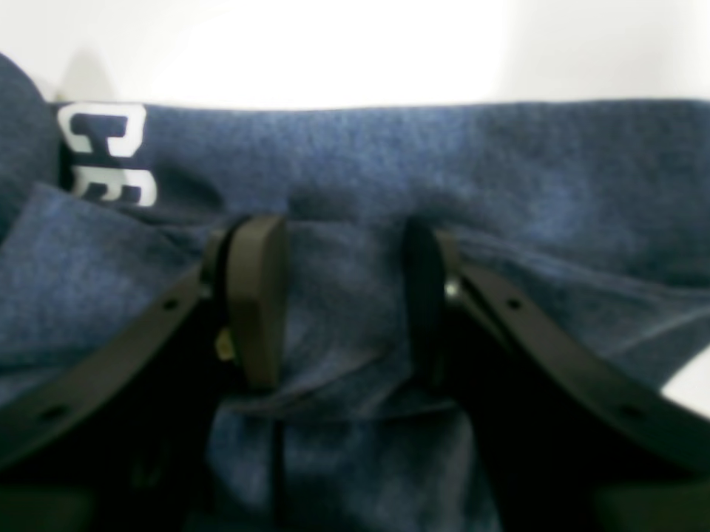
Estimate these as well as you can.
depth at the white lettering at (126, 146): 5 in
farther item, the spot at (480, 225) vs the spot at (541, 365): the spot at (480, 225)
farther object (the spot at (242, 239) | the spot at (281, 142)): the spot at (281, 142)
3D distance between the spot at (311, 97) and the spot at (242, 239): 3 in
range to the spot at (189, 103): 5 in
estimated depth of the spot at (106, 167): 5 in
